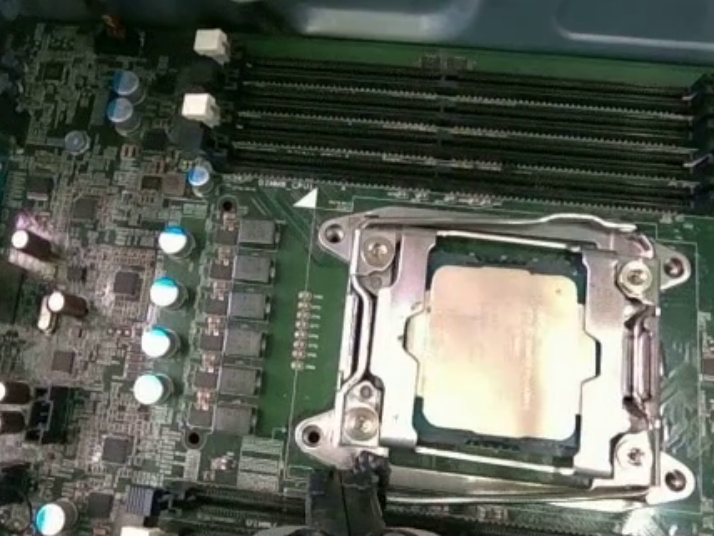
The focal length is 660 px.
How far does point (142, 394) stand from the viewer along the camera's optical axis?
17.5 centimetres

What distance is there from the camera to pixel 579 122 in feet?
0.646

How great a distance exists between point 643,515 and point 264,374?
0.345 ft

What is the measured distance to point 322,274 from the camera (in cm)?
19.0

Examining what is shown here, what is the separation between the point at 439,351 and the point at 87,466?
4.00 inches

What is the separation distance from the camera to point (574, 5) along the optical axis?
0.602 ft

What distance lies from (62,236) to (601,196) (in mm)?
158

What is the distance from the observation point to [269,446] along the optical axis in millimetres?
181

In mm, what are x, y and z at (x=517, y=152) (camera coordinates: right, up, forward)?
(46, 34, 195)

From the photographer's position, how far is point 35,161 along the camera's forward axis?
19.6 cm

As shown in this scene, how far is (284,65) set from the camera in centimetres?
19.9

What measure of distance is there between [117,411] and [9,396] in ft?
0.095

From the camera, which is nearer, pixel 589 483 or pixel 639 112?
pixel 589 483

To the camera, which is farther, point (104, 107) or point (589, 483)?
point (104, 107)

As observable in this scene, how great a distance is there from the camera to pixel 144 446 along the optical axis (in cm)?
18.0

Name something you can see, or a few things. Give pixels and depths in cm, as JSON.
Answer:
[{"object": "cpu", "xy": [502, 351], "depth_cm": 17.9}, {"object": "metal-framed socket", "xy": [369, 313], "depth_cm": 18.4}, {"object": "green motherboard", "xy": [271, 331], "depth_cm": 18.7}]

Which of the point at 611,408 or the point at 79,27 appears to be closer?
the point at 611,408

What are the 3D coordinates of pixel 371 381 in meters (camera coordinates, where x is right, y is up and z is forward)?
(0.003, -0.030, 0.181)
